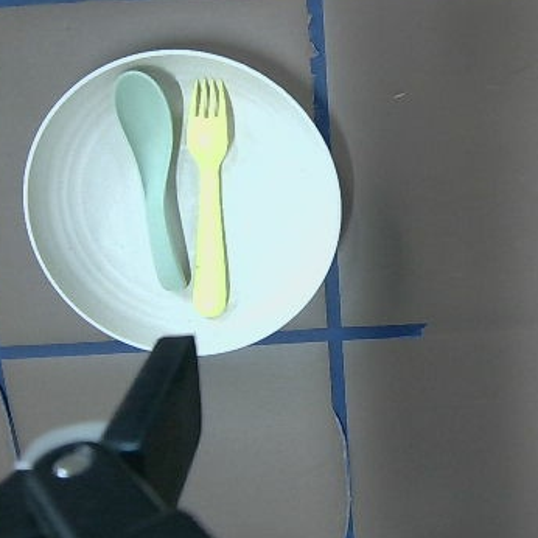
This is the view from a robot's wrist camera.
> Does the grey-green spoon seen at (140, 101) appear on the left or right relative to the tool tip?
left
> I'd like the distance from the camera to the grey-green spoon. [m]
0.451
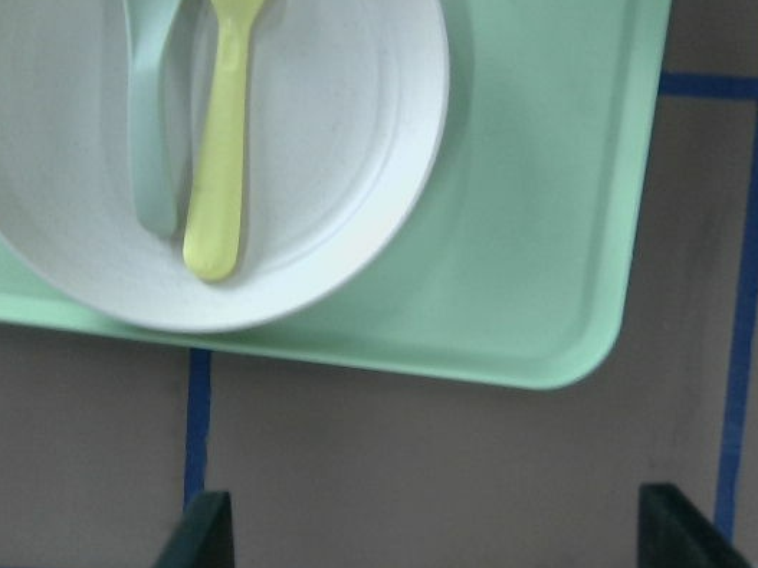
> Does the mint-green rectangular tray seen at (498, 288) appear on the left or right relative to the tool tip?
right
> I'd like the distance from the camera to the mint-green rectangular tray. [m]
0.294
